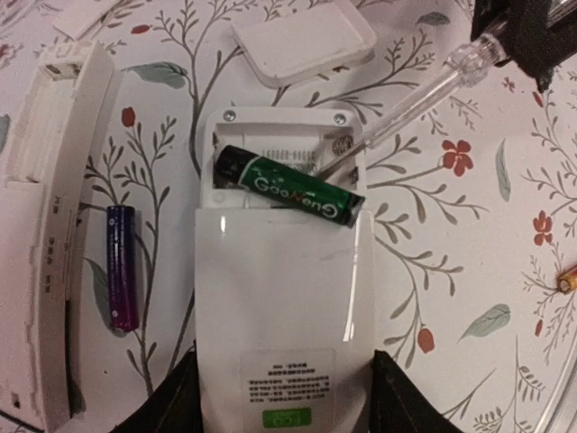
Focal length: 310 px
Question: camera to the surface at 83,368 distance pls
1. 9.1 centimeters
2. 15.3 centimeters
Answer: 1. 9.1 centimeters

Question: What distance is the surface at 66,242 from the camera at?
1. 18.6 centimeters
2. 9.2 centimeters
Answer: 2. 9.2 centimeters

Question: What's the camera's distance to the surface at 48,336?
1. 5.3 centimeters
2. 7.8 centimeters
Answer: 2. 7.8 centimeters

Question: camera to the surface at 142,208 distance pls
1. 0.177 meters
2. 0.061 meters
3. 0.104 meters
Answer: 3. 0.104 meters

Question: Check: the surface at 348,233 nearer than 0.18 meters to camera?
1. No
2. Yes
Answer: 2. Yes

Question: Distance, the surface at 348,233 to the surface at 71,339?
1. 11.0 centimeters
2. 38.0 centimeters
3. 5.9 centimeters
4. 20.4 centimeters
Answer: 1. 11.0 centimeters

